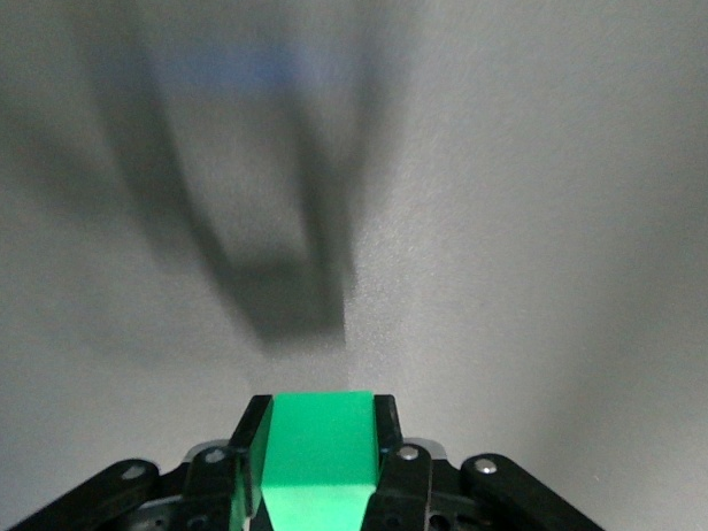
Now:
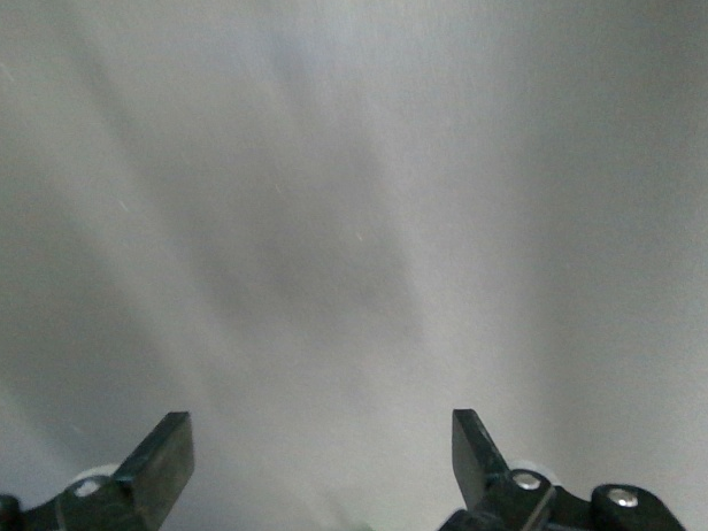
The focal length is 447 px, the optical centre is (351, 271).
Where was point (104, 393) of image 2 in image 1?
out of view
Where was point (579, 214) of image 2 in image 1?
out of view
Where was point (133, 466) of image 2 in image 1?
on the gripper
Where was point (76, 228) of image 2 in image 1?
out of view
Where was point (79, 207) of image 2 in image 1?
out of view
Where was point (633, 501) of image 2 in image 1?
on the gripper
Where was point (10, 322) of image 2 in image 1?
out of view
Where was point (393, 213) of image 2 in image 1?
out of view
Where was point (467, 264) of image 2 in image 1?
out of view
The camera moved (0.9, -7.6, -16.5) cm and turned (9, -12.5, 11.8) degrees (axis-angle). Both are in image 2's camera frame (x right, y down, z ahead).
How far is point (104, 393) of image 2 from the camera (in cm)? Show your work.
In image 1: out of view, so can't triangulate
Depth by eye ≈ 31.1 cm
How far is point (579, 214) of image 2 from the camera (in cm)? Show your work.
In image 1: out of view, so can't triangulate
Depth by eye ≈ 25.9 cm
